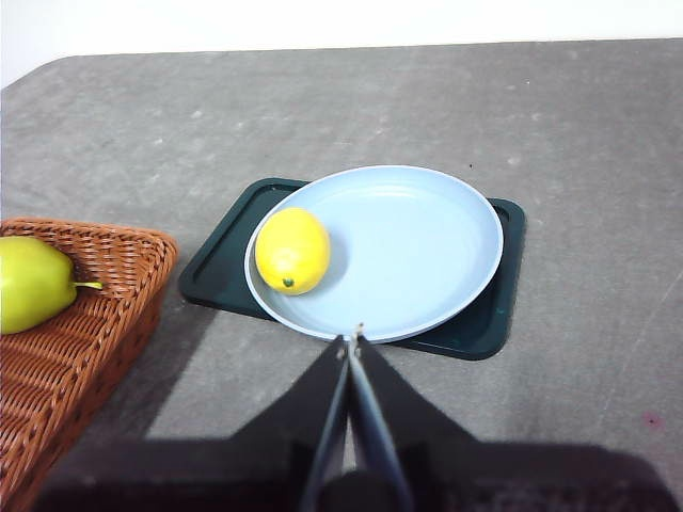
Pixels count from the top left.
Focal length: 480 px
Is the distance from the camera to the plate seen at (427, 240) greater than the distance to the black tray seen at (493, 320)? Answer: yes
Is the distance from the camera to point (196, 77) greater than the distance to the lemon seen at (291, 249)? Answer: yes
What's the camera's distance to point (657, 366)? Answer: 29.7 centimeters
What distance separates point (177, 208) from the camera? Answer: 49.9 centimeters
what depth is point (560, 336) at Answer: 32.3 centimeters
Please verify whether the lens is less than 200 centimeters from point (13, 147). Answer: yes
